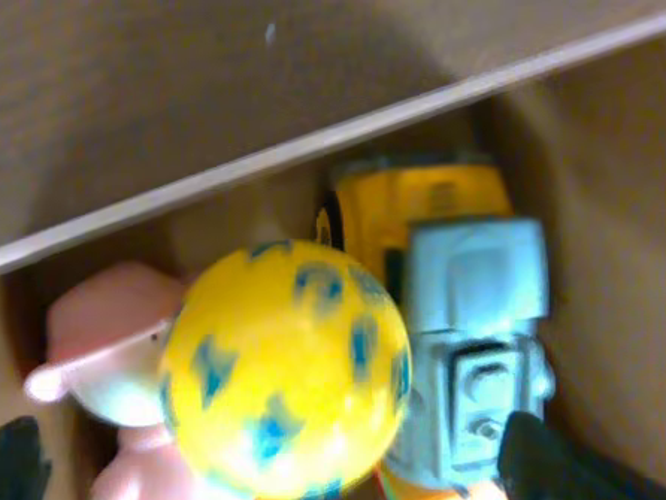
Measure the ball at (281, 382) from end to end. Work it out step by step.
True size: about 5.7 cm
Endpoints: (234, 489), (341, 252)
Size in pixels = sqrt((341 - 234)^2 + (489 - 252)^2) = 260 px
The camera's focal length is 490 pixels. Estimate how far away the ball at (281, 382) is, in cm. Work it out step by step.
Depth = focal length * true size / size in pixels = 490 * 5.7 / 260 = 10.7 cm
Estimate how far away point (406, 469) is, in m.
0.14
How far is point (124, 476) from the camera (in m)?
0.16
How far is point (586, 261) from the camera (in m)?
0.16
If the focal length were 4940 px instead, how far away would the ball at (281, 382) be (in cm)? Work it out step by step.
Depth = focal length * true size / size in pixels = 4940 * 5.7 / 260 = 108.3 cm
